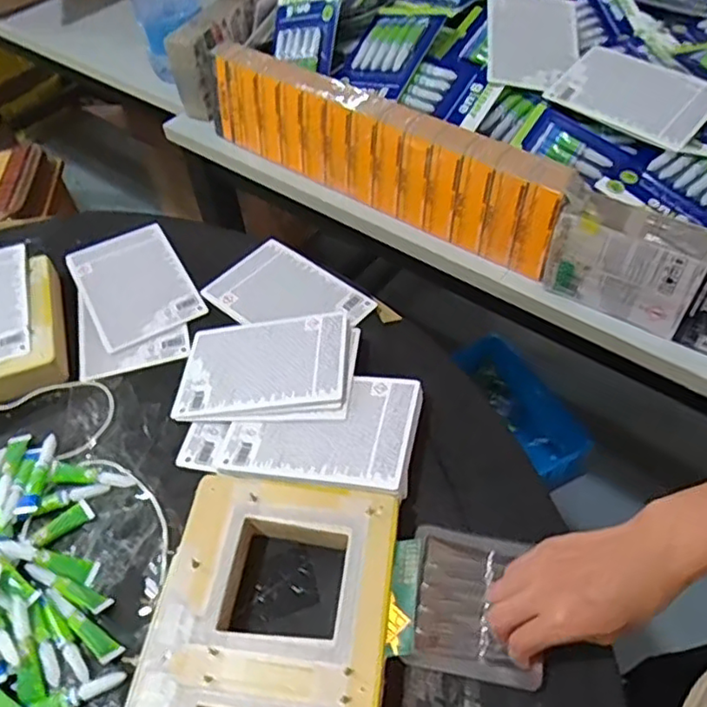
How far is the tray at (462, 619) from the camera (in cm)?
48.0
